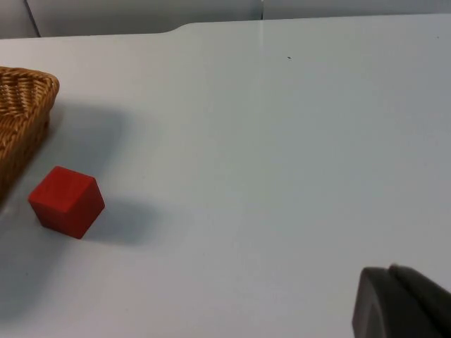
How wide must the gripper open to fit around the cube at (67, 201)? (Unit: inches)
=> about 2.7 inches
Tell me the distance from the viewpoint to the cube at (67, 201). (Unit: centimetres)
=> about 42.9 centimetres
